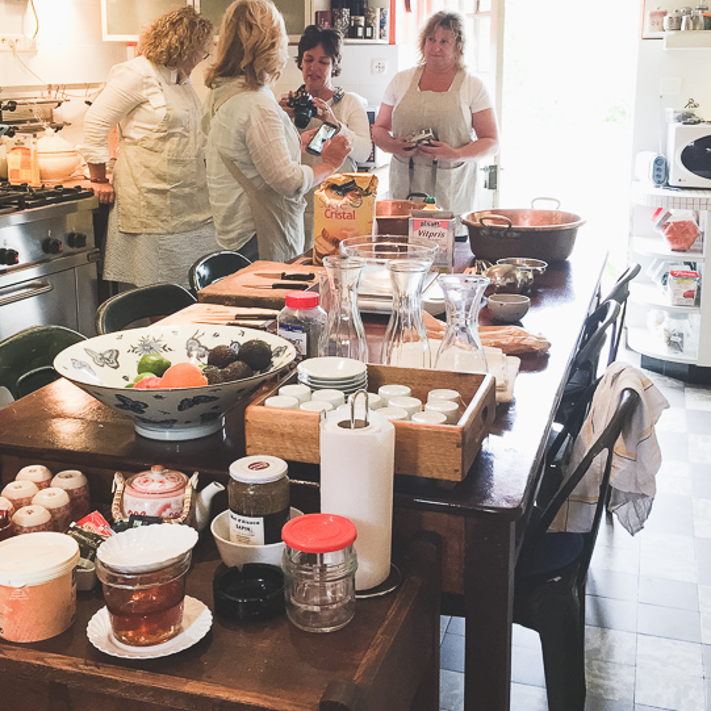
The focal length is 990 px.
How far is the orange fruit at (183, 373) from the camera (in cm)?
153.4
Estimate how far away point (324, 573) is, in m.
1.180
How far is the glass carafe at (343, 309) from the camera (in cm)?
175.2
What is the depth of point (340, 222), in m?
2.576
